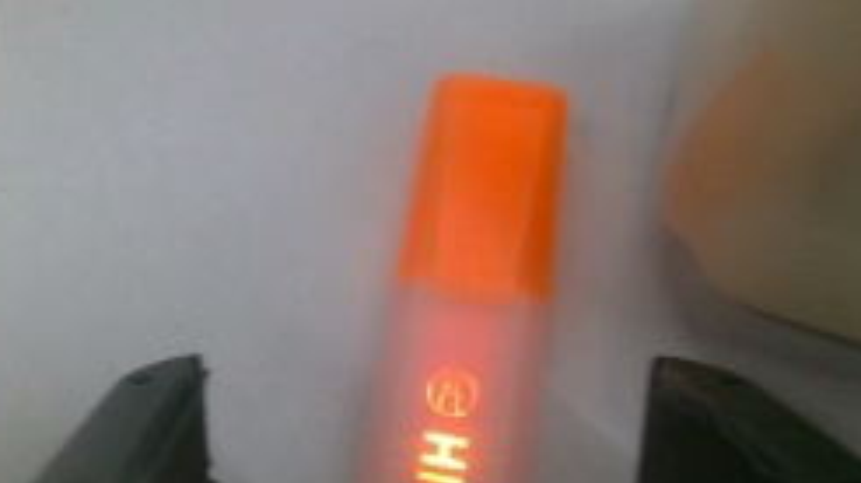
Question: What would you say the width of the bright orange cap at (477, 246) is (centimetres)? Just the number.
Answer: 2.1

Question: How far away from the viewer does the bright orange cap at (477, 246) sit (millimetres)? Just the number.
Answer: 116

